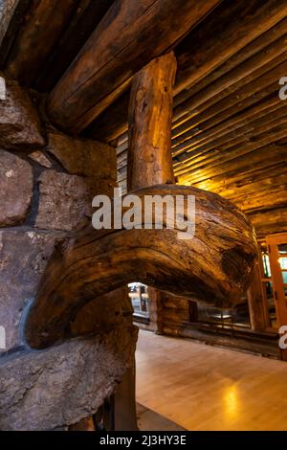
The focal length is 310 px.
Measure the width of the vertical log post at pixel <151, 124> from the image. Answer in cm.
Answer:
In reality, the vertical log post at pixel <151, 124> is 17.9 cm wide.
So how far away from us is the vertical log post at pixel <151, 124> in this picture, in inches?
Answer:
The vertical log post at pixel <151, 124> sits 50.7 in from the camera.
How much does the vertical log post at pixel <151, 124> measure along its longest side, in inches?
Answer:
The span of the vertical log post at pixel <151, 124> along its longest direction is 21.6 in.
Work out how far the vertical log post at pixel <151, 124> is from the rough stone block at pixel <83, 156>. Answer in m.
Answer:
distance from the vertical log post at pixel <151, 124> to the rough stone block at pixel <83, 156> is roughly 0.597 m
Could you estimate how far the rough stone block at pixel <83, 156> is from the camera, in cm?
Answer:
The rough stone block at pixel <83, 156> sits 175.0 cm from the camera.
